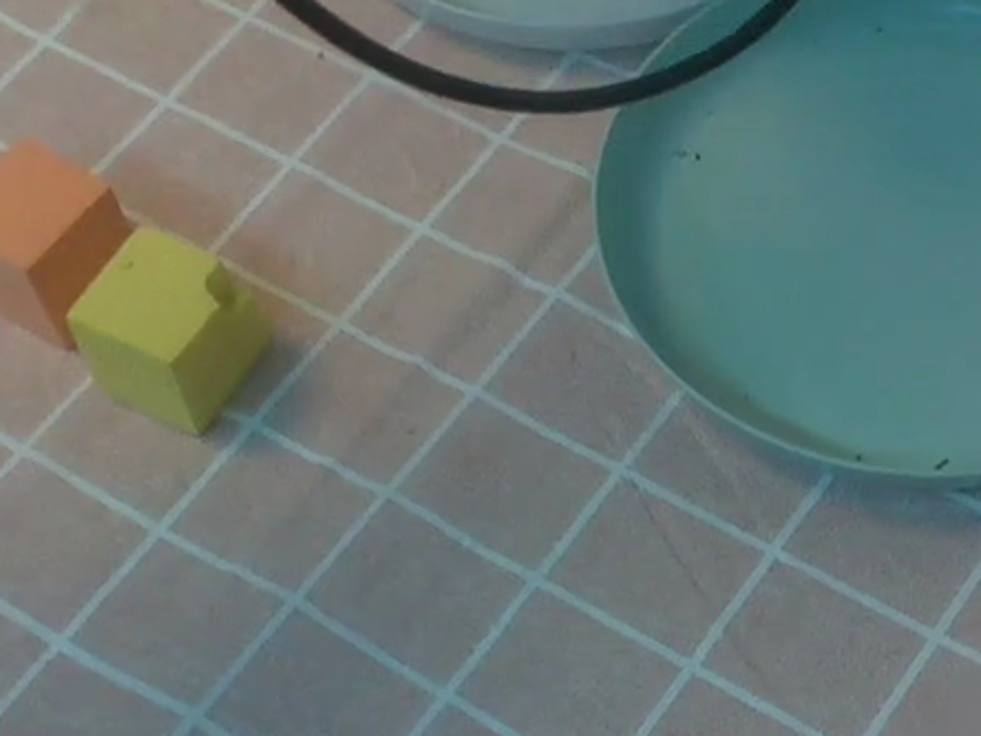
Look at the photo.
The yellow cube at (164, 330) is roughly 1.8 inches across.
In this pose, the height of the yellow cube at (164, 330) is 1.4 inches.
